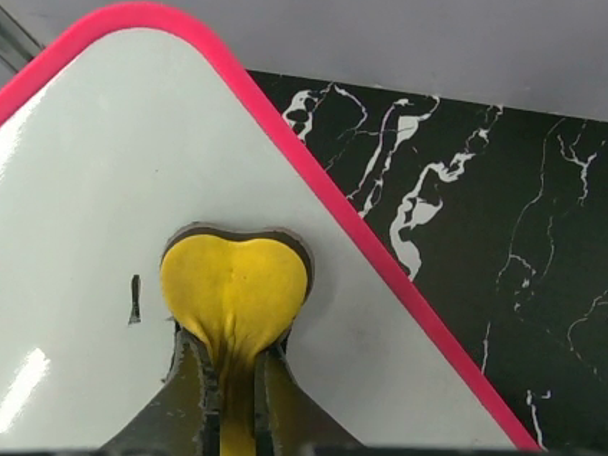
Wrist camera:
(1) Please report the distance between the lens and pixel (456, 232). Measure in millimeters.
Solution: 325 millimeters
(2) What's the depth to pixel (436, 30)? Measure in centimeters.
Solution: 32.3 centimeters
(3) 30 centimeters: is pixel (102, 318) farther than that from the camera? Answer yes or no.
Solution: no
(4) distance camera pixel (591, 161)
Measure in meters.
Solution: 0.320 meters
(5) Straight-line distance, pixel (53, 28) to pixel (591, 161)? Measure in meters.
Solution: 0.451 meters
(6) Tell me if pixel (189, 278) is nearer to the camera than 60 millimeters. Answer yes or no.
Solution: no
